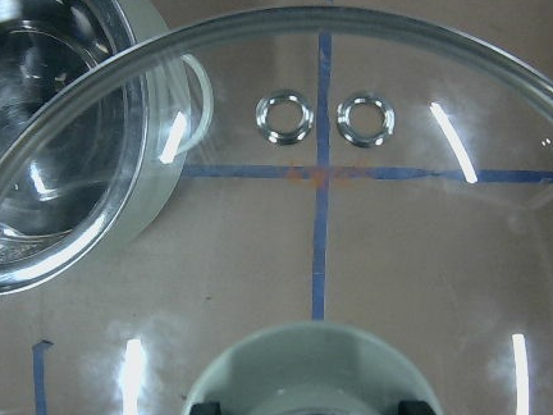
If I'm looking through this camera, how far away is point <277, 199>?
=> ~48.3 centimetres
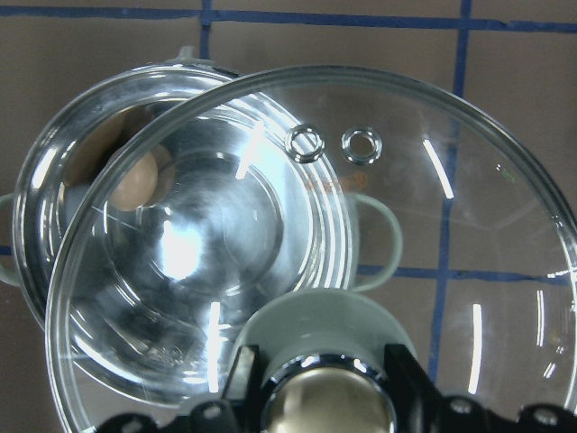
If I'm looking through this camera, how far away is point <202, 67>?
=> ~28.6 centimetres
